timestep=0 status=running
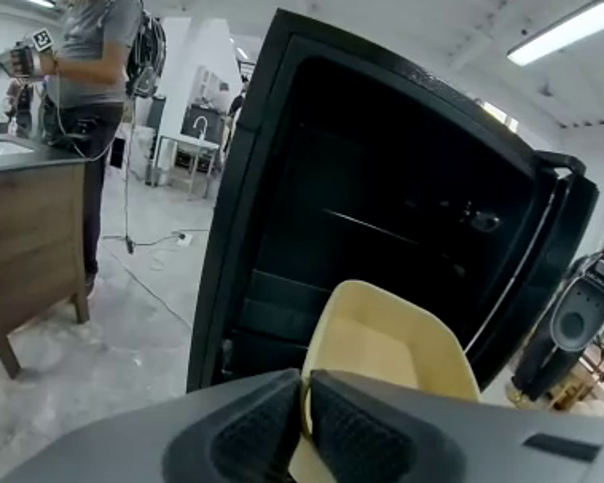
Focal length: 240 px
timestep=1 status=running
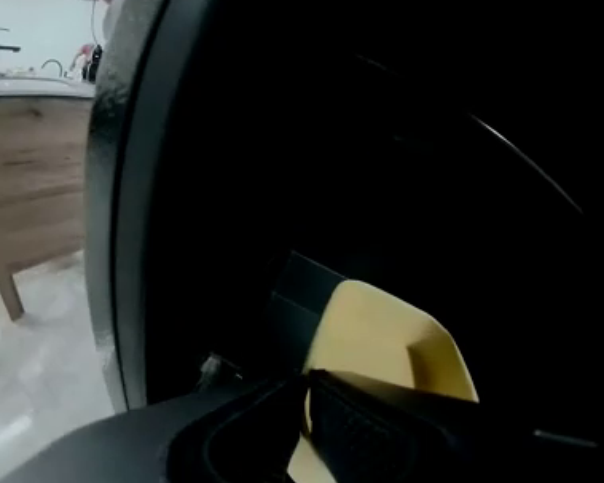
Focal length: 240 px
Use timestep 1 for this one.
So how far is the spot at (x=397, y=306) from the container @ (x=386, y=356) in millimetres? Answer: Roughly 42 mm in a straight line.
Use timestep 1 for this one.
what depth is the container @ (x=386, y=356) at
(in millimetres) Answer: Close to 177 mm.
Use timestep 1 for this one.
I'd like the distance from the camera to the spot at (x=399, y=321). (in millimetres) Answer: Its depth is about 187 mm.
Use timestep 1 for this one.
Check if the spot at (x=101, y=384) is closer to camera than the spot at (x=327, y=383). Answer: No
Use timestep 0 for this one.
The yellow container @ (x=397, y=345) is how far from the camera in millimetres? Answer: It's 192 mm away.
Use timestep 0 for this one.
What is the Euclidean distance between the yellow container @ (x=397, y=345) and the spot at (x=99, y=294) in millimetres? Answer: I get 1526 mm.
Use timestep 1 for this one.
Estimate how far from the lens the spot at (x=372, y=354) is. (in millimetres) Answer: That's 176 mm.
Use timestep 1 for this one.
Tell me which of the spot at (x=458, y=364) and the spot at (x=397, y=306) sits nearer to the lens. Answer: The spot at (x=458, y=364) is nearer.
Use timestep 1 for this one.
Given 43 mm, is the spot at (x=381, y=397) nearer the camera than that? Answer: No
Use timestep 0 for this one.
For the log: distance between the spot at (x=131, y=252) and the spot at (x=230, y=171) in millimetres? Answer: roughly 1796 mm
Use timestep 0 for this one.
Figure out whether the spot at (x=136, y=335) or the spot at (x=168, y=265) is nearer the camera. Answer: The spot at (x=136, y=335), I think.
